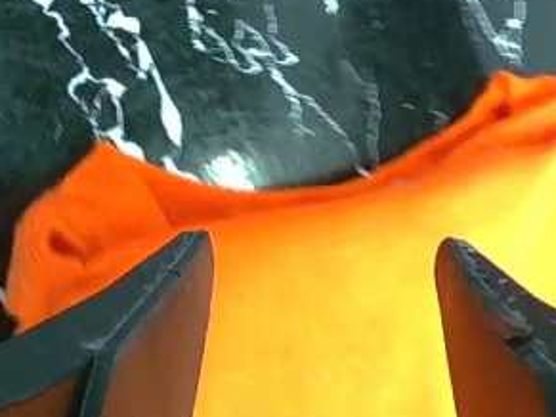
Tell me by how much the point at (537, 274) is farther from the camera than the point at (58, 186). Measure in centimeters.
5.6 cm
What distance is there between the point at (134, 140) and the point at (119, 44)? Measure in centimeters.
2.5 cm
Is distance camera to the point at (352, 328) smaller than 40 cm?
Yes
From the point at (358, 341), how far is the point at (352, 328)? Measure in centimeters.
0.4 cm
What is the depth value of the point at (358, 341)? Measure in centimeters.
19.5 cm
Could you estimate how far the point at (119, 44) is from the camera? Measure in centimeters.
19.1 cm
